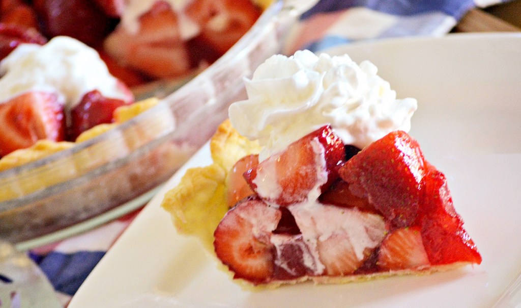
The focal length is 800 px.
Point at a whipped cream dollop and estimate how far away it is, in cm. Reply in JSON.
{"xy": [318, 102], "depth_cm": 27.1}
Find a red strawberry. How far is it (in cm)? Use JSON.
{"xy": [298, 169], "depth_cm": 26.3}
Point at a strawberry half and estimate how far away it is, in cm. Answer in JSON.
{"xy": [443, 224], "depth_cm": 26.3}
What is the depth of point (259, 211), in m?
0.273
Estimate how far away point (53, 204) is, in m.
0.344
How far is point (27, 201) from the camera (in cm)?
33.4
